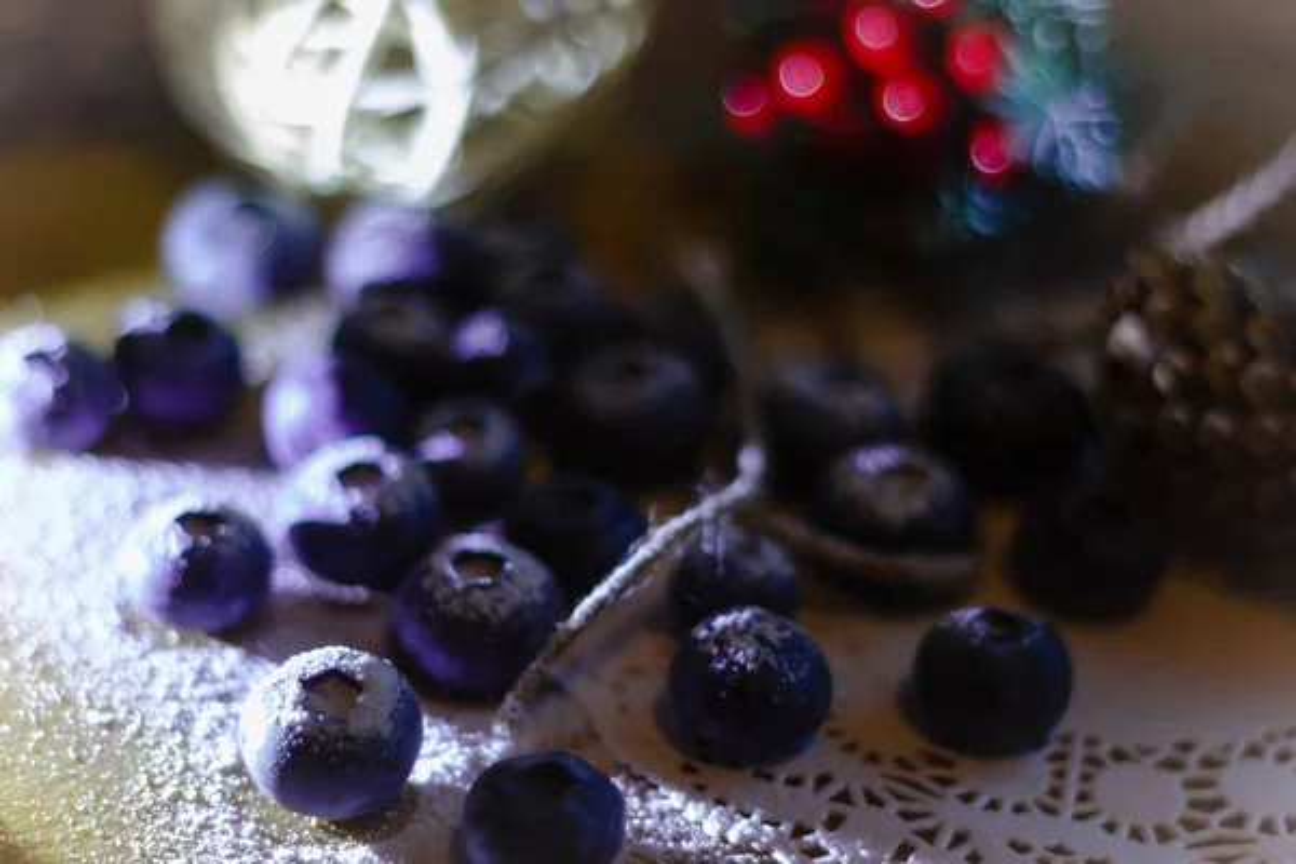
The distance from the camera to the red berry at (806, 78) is 25.0 cm.
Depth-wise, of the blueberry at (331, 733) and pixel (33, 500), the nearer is the blueberry at (331, 733).
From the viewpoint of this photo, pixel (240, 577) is 20.2 cm away.
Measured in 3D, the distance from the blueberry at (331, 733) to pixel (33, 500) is 5.9 cm.
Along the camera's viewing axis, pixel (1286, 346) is 20.2 cm out.
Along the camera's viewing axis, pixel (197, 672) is 19.9 cm out.
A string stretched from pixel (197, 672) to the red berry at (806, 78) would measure 10.5 cm.
